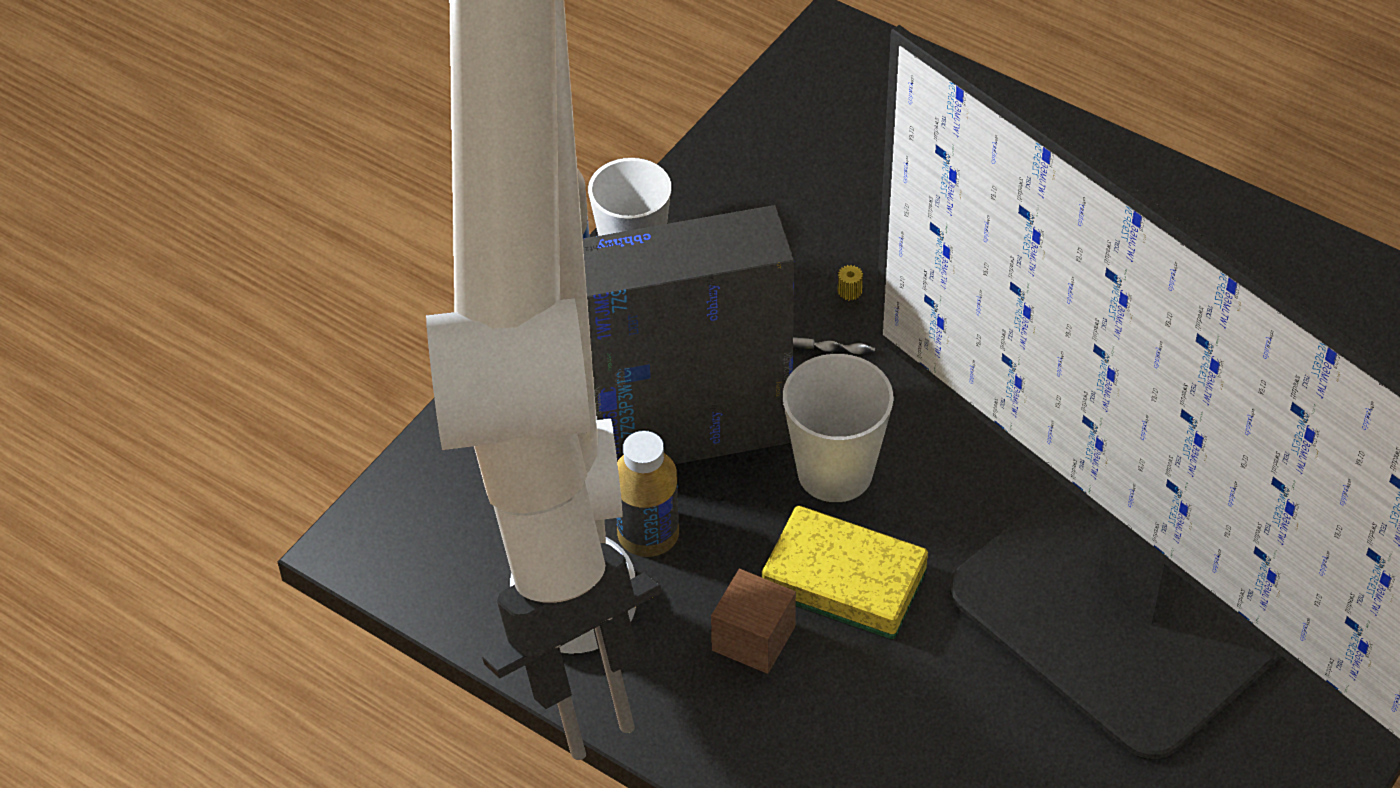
From the cup @ (837,411) to the gear @ (850,282) it is 0.5 feet.
From where the picture was taken, the gear @ (850,282) is about 7.0 feet away.
The estimated depth of the box @ (693,332) from the camera is 6.3 feet.
The estimated depth of the cube @ (753,620) from the camera is 6.2 feet.
In camera coordinates, the cup @ (837,411) has a depth of 6.7 feet.
Straight-line distance, the cube @ (753,620) to the box @ (693,332): 0.7 feet.
